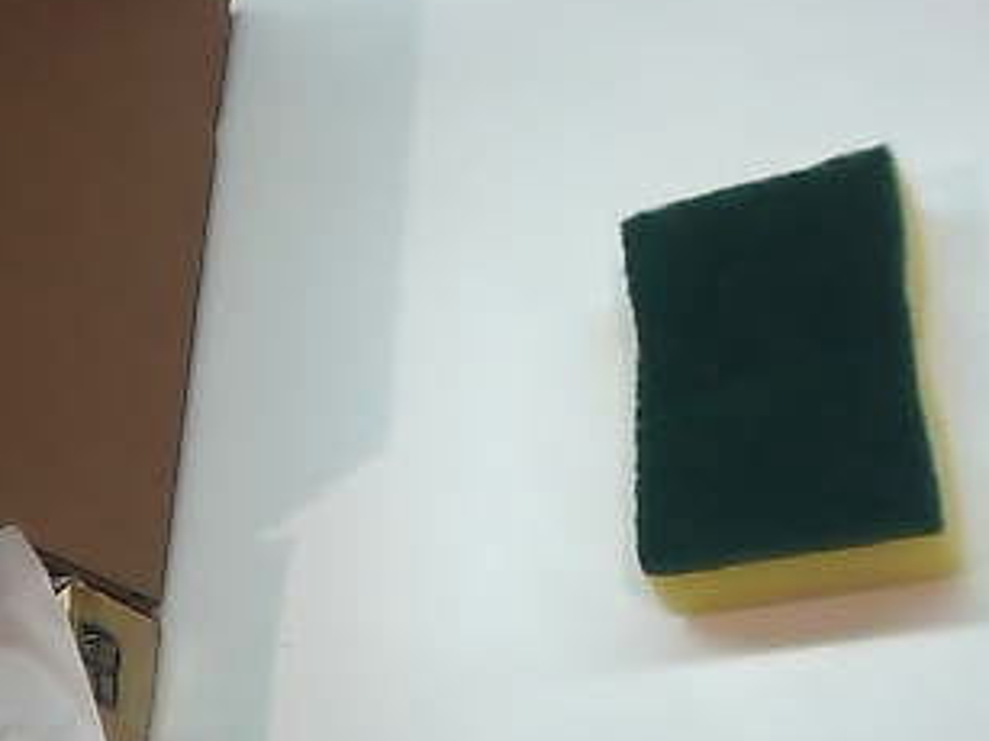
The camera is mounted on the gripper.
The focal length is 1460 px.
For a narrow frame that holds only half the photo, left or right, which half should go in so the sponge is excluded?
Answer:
left
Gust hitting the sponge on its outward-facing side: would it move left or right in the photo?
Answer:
left
